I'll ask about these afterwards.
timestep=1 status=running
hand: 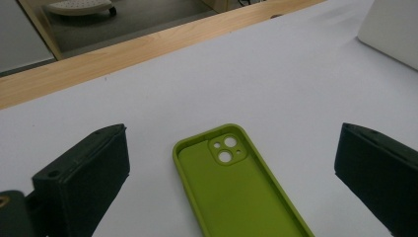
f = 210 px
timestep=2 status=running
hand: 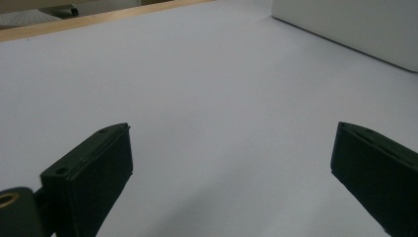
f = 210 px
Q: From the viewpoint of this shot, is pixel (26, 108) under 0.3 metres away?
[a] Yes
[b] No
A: [a] Yes
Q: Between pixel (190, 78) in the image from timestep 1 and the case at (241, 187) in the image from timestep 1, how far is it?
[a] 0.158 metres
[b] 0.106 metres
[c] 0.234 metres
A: [a] 0.158 metres
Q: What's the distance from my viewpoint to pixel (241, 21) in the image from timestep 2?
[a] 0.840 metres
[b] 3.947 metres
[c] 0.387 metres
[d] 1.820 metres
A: [c] 0.387 metres
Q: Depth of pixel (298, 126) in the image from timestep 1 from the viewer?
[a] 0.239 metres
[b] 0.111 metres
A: [a] 0.239 metres
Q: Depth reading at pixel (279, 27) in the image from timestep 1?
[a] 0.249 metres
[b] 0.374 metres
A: [b] 0.374 metres
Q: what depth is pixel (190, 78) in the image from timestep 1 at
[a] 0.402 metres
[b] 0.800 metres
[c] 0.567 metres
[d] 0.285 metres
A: [d] 0.285 metres
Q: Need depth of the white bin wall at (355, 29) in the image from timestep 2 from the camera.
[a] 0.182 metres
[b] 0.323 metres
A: [b] 0.323 metres
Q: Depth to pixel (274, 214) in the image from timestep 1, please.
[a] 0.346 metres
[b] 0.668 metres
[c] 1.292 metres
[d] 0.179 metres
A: [d] 0.179 metres
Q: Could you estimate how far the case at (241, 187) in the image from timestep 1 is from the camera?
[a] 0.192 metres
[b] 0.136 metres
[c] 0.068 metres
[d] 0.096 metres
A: [a] 0.192 metres
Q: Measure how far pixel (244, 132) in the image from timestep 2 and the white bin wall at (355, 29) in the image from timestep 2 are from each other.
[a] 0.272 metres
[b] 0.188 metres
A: [a] 0.272 metres
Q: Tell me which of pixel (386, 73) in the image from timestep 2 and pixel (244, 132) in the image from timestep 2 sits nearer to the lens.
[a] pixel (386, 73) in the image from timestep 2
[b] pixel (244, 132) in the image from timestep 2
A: [b] pixel (244, 132) in the image from timestep 2
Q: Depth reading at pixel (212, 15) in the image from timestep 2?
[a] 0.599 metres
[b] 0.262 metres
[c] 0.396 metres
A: [c] 0.396 metres
